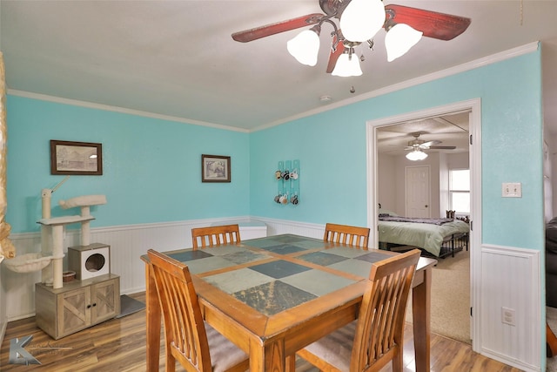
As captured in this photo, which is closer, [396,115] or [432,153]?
[396,115]

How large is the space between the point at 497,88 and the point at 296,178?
223cm

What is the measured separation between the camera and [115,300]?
271 centimetres

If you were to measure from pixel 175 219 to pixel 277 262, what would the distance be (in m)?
2.47

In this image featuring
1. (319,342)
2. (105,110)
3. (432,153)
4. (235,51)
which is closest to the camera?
(319,342)

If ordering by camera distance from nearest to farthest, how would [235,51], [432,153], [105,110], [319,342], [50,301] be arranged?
[319,342] → [235,51] → [50,301] → [105,110] → [432,153]

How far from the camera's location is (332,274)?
1.42m

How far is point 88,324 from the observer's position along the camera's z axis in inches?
98.9

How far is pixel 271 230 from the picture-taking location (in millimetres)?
4109

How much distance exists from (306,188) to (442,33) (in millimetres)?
2488

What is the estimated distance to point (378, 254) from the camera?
185 centimetres

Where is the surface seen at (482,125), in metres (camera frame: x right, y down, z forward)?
(1.53, -0.45, 2.10)

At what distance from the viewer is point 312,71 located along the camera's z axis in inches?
91.6

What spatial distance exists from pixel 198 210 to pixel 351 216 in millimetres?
2101

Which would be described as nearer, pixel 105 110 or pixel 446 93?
pixel 446 93

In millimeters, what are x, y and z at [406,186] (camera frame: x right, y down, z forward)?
(3574, 0, 7879)

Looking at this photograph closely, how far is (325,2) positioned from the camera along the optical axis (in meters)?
1.27

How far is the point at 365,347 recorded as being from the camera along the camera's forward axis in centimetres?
121

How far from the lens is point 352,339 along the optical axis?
1.40 meters

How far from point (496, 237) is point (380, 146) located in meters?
4.42

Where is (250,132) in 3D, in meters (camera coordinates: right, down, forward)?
(-0.45, -0.85, 4.50)

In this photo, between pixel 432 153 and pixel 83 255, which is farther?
pixel 432 153

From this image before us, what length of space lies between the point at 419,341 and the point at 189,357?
4.35 feet
